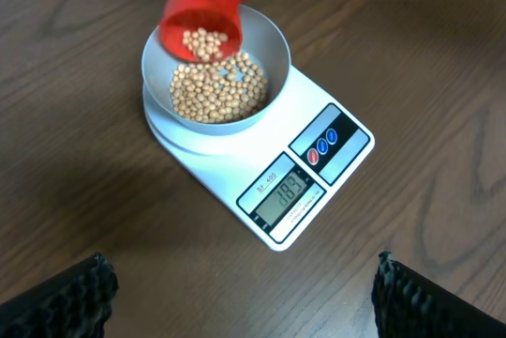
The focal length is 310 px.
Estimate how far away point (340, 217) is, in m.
0.29
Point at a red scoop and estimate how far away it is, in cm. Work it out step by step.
Position in the image: (179, 17)
Edge pixels: (160, 30), (241, 30)
Apparent size = 241 − 160 = 81 px
Actual size ≈ 6.4 cm
Distance = focal length × actual size / apparent size = 310 × 6.4 / 81 = 24.5 cm
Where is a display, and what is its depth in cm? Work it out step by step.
Position in the image: (291, 187)
Edge pixels: (263, 218), (299, 179)
Apparent size = √((299 − 263)² + (218 − 179)²) = 53 px
Actual size ≈ 5.0 cm
Distance = focal length × actual size / apparent size = 310 × 5.0 / 53 = 29.2 cm
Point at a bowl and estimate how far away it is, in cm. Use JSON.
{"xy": [264, 41], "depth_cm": 27.3}
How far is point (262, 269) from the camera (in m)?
0.27
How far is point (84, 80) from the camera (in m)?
0.33
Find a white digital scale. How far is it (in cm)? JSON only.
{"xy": [275, 168], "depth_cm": 28.3}
